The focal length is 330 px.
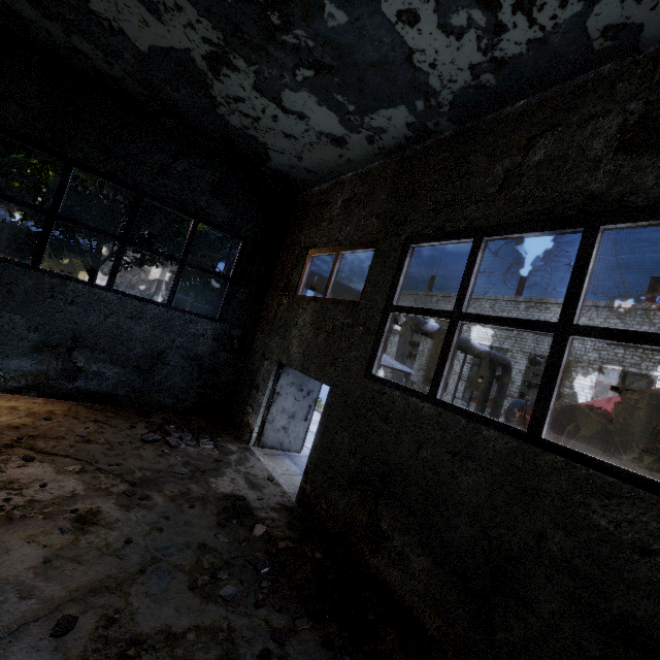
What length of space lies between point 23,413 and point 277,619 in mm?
6134

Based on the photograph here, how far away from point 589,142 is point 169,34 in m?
6.21

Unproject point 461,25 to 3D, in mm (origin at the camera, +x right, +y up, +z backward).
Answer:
(1507, 3492, -3781)

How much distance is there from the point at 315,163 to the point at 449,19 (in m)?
4.36

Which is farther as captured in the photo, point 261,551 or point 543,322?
point 261,551

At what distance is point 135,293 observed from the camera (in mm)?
27391

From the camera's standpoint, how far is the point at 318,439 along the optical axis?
6027 millimetres

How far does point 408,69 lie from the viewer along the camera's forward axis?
14.9 ft

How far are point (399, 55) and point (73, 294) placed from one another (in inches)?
303

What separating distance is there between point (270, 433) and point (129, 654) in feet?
17.9

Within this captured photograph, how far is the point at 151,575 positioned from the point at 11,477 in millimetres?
2571

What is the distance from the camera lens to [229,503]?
5383mm

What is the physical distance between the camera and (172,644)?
2.96m

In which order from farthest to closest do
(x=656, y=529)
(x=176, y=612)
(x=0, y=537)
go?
(x=0, y=537)
(x=176, y=612)
(x=656, y=529)

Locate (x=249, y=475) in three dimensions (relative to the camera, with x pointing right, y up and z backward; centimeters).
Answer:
(-160, -289, -654)

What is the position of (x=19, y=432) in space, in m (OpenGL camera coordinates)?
(-5.25, -1.73, -5.57)

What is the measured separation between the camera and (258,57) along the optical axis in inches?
202

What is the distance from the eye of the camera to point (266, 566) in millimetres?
4172

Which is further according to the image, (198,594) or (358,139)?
(358,139)

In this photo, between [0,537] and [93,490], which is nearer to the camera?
[0,537]

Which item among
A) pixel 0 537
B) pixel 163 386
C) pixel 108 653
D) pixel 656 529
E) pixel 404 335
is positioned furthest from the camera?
pixel 404 335

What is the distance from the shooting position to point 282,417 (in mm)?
8305

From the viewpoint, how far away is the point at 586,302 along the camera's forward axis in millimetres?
23562
